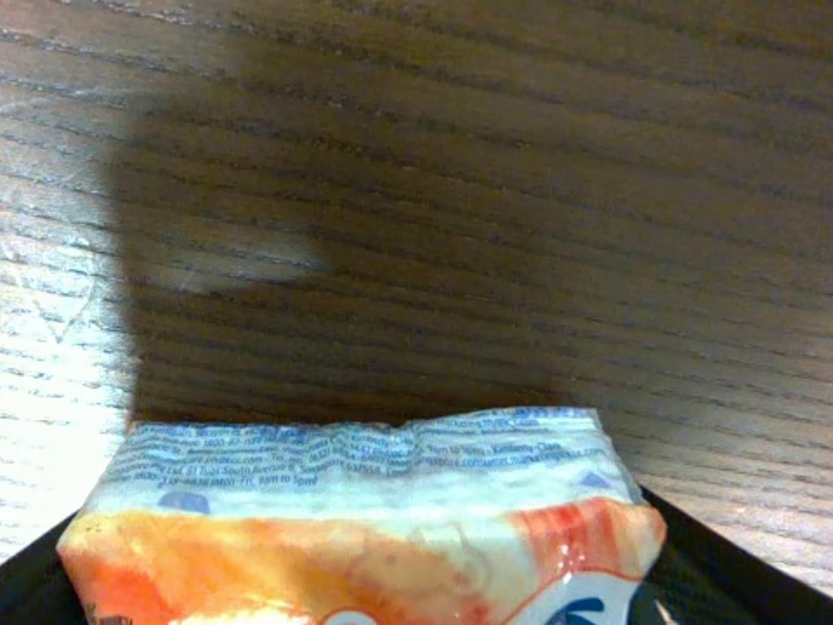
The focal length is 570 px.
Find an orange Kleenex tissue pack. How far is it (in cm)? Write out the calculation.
Position in the image: (465, 518)
Edge pixels: (77, 516), (660, 516)
Apparent size = 660 - 77 = 583 px
Physical size ≈ 7.0 cm
Depth = focal length * physical size / apparent size = 570 * 7.0 / 583 = 6.8 cm
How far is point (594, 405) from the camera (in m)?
0.090
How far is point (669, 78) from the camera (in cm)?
6.9
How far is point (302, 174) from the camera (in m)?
0.074
